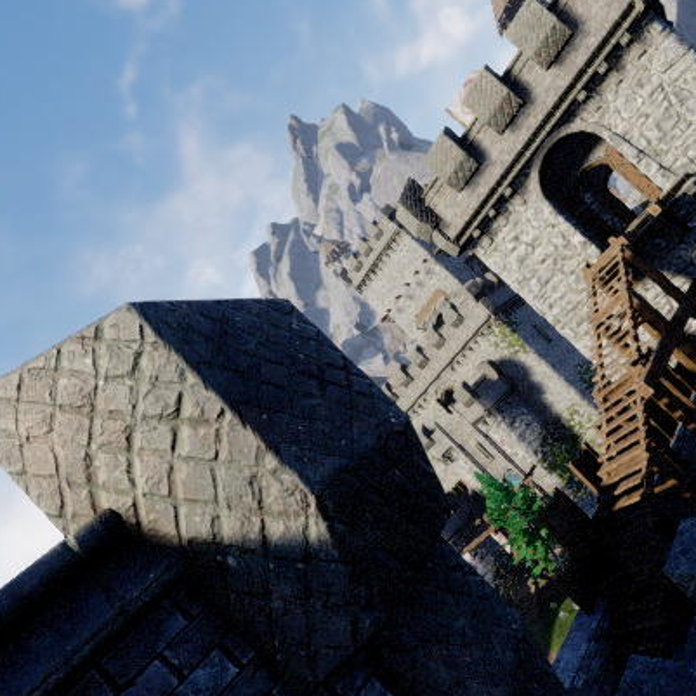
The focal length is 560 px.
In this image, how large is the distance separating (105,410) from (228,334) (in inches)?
25.7

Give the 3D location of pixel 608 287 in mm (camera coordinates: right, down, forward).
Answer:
(8097, -1883, 16330)

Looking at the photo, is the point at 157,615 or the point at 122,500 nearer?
the point at 157,615

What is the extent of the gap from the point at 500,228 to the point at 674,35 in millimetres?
8238

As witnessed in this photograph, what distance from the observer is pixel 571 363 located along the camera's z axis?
51.8 m

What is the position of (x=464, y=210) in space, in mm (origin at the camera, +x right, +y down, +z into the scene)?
(4734, -5404, 21890)

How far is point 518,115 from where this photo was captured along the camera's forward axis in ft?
65.0

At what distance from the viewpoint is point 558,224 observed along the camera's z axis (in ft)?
66.5

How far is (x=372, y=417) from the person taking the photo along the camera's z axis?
126 inches

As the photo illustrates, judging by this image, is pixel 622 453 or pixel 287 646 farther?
pixel 622 453

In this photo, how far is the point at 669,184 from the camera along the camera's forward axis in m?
17.8

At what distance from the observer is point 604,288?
16.4 m

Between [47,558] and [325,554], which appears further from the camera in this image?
[47,558]

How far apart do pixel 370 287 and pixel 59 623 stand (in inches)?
2699

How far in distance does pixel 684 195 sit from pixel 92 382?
20458 millimetres

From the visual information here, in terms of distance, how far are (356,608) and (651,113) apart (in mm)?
20605

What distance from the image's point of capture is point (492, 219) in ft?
71.6

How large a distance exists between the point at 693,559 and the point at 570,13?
17597 mm

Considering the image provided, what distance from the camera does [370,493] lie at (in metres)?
2.70

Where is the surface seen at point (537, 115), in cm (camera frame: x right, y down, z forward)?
(681, -823, 1944)

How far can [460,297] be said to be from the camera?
63.9m

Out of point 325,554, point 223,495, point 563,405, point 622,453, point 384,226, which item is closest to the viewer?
point 325,554

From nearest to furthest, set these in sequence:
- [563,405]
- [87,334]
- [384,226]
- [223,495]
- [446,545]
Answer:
[223,495], [87,334], [446,545], [563,405], [384,226]
